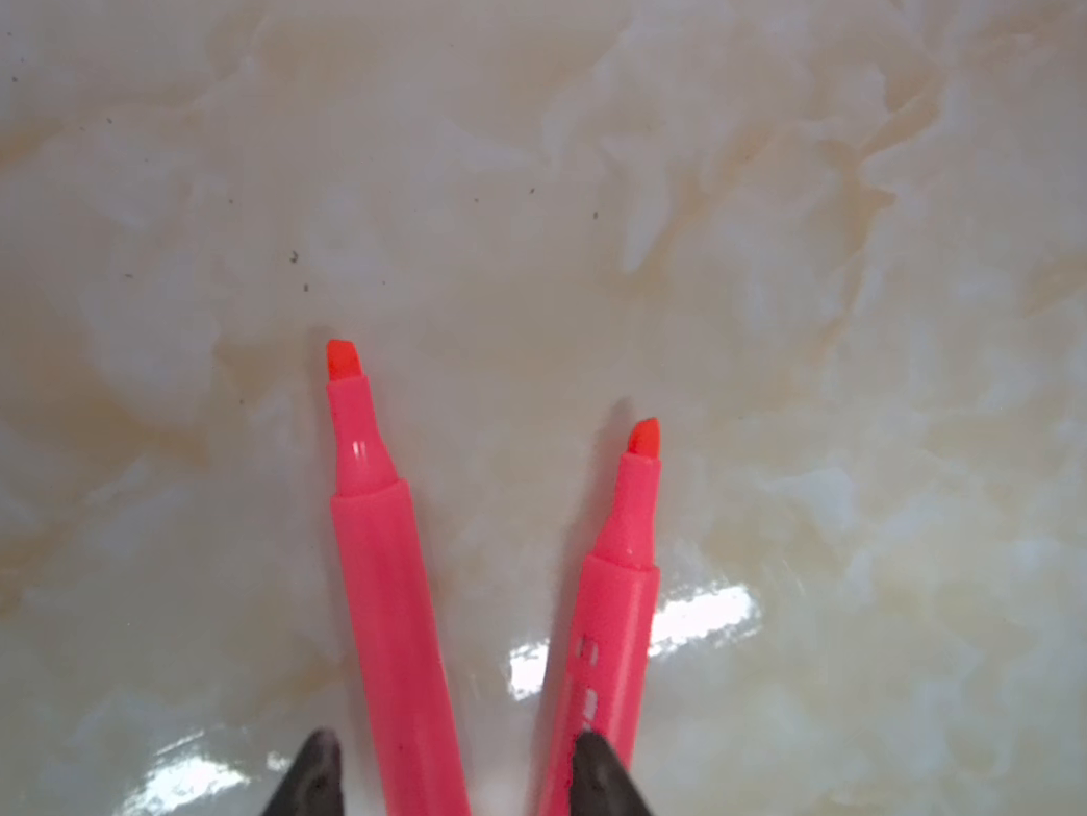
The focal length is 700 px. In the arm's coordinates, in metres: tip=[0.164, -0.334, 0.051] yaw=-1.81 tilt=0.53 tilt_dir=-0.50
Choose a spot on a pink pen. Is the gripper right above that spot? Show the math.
Pink pen: pixel (605, 649)
Going straight down, the gripper lands at: (428, 672)
Gap right in the image: about 0.033 m
Gap up in the image: about 0.003 m
Image right, in the arm's axes = (cos(yaw), sin(yaw)) = (cos(-1.81), sin(-1.81)) = (-0.237, -0.972)
Image up, in the arm's axes = (-sin(yaw), cos(yaw)) = (0.972, -0.237)
Move = gap right * image right + gap up * image up = 0.033 * (-0.237, -0.972) + 0.003 * (0.972, -0.237) = (-0.005, -0.033) m
New position = tip + move = (0.164, -0.334) + (-0.005, -0.033) = (0.159, -0.367) m
Length of the move = sqrt((-0.005)^2 + (-0.033)^2) = 0.033 m
Lined up (within 0.02 m)? 0.033 >= 0.02, so no
